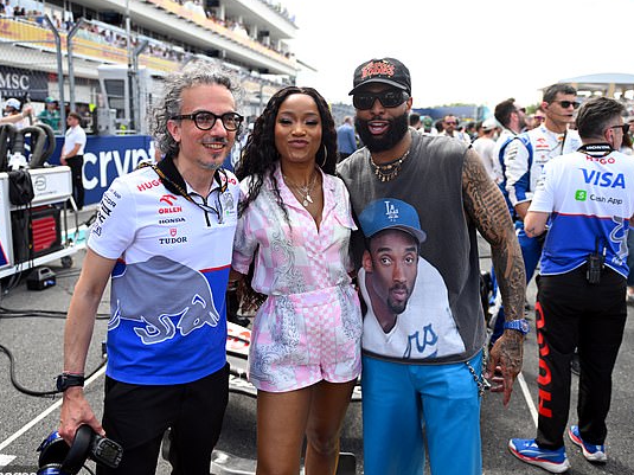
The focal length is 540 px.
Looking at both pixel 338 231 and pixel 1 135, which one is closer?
pixel 338 231

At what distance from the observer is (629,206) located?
9.86 feet

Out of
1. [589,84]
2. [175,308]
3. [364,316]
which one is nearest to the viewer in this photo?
[175,308]

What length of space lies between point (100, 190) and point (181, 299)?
9.83 m

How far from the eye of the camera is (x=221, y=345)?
2055mm

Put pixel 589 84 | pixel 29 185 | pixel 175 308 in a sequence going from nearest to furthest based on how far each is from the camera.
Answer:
pixel 175 308 → pixel 29 185 → pixel 589 84

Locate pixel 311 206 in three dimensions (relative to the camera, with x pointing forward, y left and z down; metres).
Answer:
(2.20, 0.02, -0.12)

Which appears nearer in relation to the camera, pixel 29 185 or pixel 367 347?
pixel 367 347

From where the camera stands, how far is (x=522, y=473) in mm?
3048

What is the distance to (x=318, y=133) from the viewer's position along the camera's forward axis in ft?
7.29

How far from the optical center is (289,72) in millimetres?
71851

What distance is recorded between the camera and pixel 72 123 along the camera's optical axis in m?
9.87

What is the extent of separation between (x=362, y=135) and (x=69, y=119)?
9335 mm

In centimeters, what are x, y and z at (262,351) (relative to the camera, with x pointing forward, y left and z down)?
(212, 21, 44)

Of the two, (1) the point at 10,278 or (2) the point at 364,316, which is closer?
(2) the point at 364,316

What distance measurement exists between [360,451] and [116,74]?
13.5m

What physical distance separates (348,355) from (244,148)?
1.03m

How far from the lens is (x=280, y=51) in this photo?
6937cm

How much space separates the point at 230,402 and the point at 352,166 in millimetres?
2143

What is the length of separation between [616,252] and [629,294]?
159 inches

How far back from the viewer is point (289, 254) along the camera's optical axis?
82.8 inches

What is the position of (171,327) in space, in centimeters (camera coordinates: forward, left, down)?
(189, 51, 31)

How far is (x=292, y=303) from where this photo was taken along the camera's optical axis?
2.12 m
